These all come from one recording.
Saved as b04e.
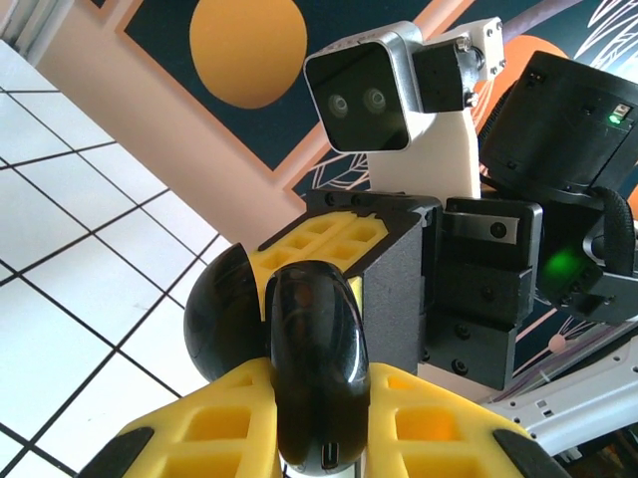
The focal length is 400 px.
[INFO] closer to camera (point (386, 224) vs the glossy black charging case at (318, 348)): The glossy black charging case at (318, 348).
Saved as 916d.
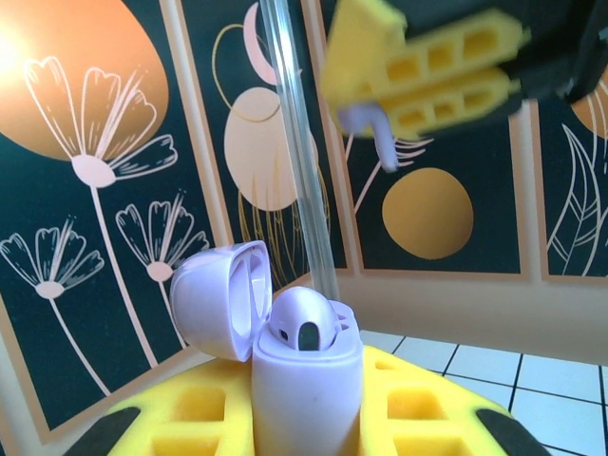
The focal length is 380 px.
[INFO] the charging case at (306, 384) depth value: 2.4 inches.
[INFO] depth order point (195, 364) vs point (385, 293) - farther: Point (385, 293).
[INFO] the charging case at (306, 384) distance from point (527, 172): 26.4 inches.
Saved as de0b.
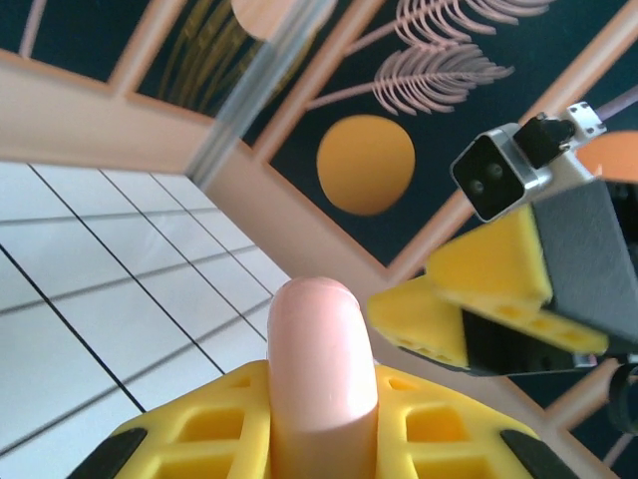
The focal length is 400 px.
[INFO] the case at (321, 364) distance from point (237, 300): 18.9 inches.
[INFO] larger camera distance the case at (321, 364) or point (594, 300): Point (594, 300).
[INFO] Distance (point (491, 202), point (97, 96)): 20.3 inches.
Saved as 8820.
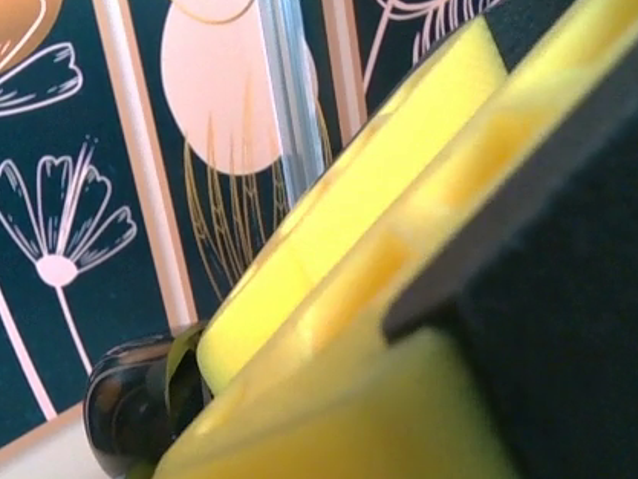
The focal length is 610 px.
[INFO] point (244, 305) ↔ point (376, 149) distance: 1.1 inches.
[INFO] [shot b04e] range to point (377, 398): 3.0 inches.
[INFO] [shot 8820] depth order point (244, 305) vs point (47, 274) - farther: Point (47, 274).
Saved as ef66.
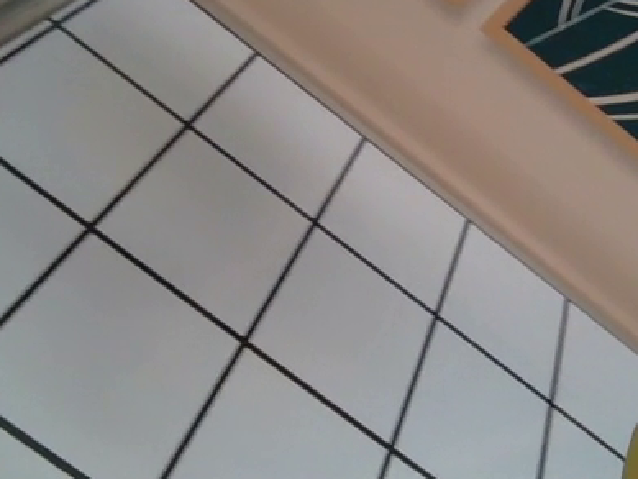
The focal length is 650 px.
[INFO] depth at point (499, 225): 20.0 inches.
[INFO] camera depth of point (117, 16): 16.2 inches.
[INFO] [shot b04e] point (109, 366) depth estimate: 12.8 inches.
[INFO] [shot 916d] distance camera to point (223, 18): 27.2 inches.
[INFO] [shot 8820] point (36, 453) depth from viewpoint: 21.3 inches.
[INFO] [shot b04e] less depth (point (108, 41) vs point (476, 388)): Point (108, 41).
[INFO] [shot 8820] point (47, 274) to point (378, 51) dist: 18.3 inches.
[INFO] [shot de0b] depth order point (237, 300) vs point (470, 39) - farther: Point (470, 39).
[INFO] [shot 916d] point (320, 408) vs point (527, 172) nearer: Point (320, 408).
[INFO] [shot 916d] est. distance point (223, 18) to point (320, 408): 30.3 inches.
